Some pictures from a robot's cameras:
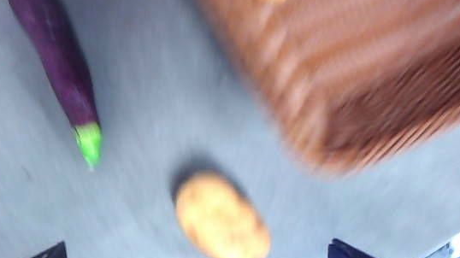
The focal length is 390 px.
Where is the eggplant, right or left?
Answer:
left
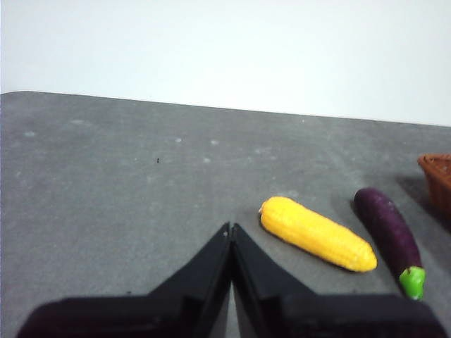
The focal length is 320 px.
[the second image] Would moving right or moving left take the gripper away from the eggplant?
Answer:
left
